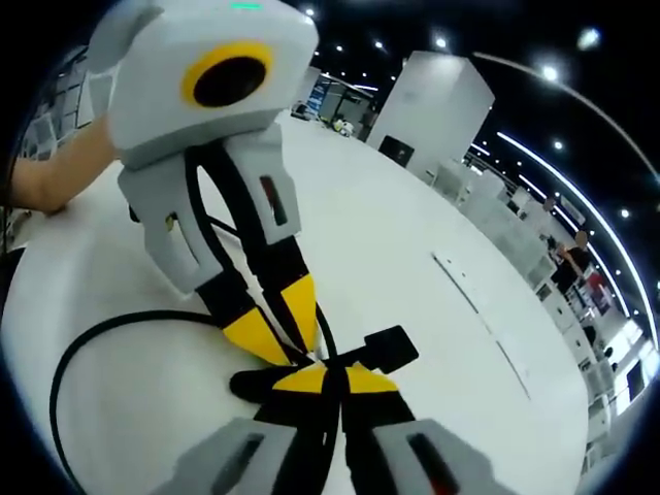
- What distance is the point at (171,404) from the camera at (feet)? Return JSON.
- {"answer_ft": 0.2}
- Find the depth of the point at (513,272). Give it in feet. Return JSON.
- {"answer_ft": 1.8}
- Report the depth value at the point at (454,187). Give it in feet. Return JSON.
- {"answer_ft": 7.1}
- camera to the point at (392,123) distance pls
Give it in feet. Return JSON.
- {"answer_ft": 8.5}
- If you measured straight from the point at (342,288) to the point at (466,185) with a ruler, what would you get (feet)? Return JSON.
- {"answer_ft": 8.4}
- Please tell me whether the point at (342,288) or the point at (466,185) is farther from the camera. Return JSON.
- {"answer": "point at (466,185)"}
